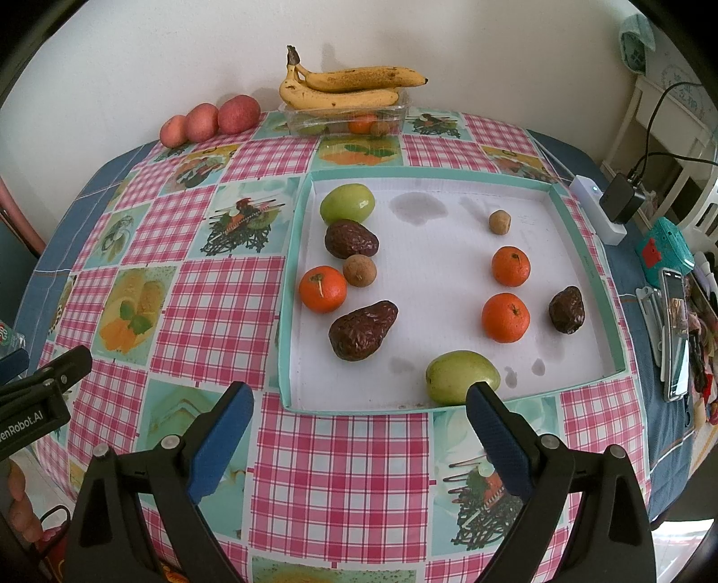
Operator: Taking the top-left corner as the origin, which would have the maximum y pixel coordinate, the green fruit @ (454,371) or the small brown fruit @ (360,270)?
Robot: the green fruit
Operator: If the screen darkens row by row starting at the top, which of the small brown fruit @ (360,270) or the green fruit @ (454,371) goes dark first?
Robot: the small brown fruit
